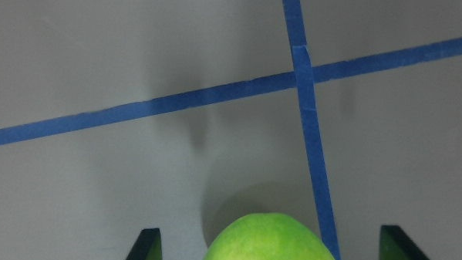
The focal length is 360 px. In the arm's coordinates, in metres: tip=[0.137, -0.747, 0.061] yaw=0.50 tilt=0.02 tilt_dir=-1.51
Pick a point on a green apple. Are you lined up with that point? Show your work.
Green apple: pixel (266, 251)
Where the gripper would land: (261, 184)
Gap right in the image ≈ 0.001 m
Gap up in the image ≈ -0.017 m
Image right, in the arm's axes = (cos(yaw), sin(yaw)) = (cos(0.50), sin(0.50)) = (0.878, 0.479)
Image up, in the arm's axes = (-sin(yaw), cos(yaw)) = (-0.479, 0.878)
Move = gap right × image right + gap up × image up = 0.001 × (0.878, 0.479) + (-0.017) × (-0.479, 0.878) = (0.009, -0.014) m
New position = tip + move = (0.137, -0.747) + (0.009, -0.014) = (0.146, -0.761) m
Distance to move = √(0.009² + (-0.014)²) = 0.017 m
Lined up (within 0.02 m)? 0.017 < 0.02, so yes
